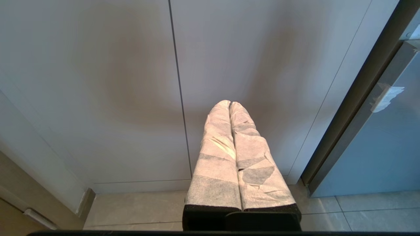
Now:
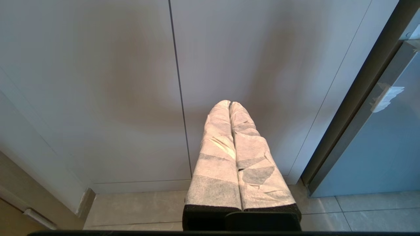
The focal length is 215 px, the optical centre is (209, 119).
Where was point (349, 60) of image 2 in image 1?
[349, 60]
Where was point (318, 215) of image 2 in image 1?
[318, 215]
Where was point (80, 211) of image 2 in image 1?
[80, 211]
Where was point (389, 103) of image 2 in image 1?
[389, 103]
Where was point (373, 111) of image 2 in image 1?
[373, 111]
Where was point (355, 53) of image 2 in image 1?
[355, 53]
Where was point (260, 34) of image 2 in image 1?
[260, 34]
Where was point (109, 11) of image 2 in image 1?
[108, 12]
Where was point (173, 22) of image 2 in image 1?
[172, 23]
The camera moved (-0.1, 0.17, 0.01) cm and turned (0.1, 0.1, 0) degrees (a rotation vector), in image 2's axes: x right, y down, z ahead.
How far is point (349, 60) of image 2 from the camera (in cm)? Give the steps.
Same point in image 1: (349, 60)
Lens distortion: small
Without the rotation = (349, 60) rotated by (-0.1, -0.1, 0) degrees = (348, 60)
Shift in x = 348 - 349 = -1 px, too small to triangulate
Estimated depth: about 60.9 cm
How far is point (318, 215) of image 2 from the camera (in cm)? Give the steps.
Same point in image 1: (318, 215)
Lens distortion: small
Without the rotation = (318, 215) rotated by (-0.1, -0.1, 0) degrees = (318, 215)
Shift in x = 318 - 318 = 0 px, too small to triangulate
Estimated depth: about 102.4 cm
